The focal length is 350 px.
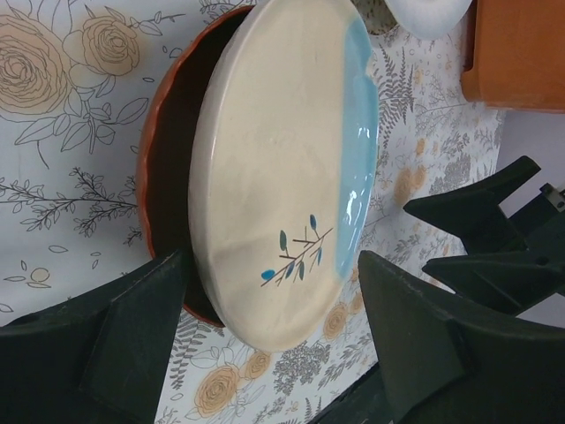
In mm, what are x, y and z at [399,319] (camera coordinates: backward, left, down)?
(-100, -36, 30)

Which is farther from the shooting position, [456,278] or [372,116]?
[456,278]

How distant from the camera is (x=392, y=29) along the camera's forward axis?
30.5 centimetres

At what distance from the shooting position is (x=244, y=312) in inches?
6.50

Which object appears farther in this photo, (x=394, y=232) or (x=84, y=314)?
(x=394, y=232)

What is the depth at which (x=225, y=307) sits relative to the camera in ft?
0.48

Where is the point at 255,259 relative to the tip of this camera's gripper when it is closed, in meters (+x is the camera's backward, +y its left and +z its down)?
(-0.020, 0.008, 0.003)

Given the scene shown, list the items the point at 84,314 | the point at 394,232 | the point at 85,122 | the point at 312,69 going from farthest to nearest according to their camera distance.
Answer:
the point at 394,232 > the point at 312,69 > the point at 85,122 > the point at 84,314

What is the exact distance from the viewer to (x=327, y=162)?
22.5 centimetres

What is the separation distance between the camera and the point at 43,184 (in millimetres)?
157

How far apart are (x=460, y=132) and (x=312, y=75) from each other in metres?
0.39

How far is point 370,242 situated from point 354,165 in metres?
0.14

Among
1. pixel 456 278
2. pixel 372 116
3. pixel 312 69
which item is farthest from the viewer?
pixel 456 278

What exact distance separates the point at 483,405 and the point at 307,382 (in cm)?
31.5

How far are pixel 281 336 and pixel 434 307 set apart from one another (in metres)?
0.14

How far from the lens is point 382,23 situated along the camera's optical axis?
29.4 cm

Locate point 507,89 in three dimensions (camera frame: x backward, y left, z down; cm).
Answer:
(-41.8, -28.3, -15.3)

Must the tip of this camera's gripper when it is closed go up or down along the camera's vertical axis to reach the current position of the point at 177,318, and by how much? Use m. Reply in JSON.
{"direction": "down", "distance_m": 0.023}

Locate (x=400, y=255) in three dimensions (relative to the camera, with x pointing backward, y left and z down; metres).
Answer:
(-0.437, -0.158, 0.051)

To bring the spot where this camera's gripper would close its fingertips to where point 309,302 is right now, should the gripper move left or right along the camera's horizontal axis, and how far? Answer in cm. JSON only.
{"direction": "right", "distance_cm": 2.5}

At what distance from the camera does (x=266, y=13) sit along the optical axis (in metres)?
0.14

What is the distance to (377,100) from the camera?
256 mm

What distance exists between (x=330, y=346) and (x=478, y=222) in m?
0.20

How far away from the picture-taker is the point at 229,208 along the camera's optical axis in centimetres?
14.6

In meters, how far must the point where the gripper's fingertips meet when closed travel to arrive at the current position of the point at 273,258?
0.04

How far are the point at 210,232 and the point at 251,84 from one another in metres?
0.07

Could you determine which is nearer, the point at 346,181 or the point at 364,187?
the point at 346,181
